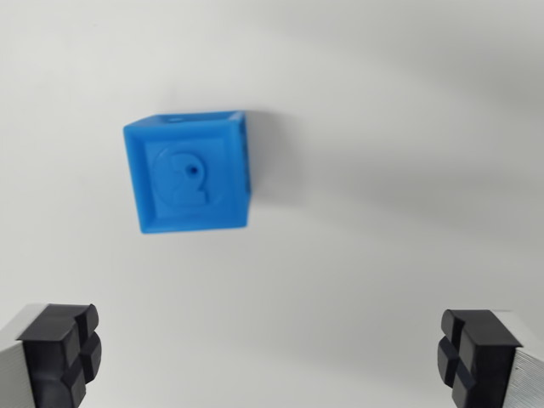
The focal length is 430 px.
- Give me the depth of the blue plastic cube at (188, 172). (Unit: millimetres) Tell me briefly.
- Maybe 213 mm.
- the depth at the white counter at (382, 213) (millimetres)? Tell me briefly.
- Close to 269 mm.
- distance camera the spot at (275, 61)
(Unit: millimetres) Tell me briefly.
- Looks like 246 mm.
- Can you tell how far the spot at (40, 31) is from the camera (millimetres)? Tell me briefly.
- 243 mm from the camera.
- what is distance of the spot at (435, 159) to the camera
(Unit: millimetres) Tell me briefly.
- 260 mm or so.
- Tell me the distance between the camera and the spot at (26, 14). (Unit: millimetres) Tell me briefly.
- Roughly 241 mm from the viewpoint.
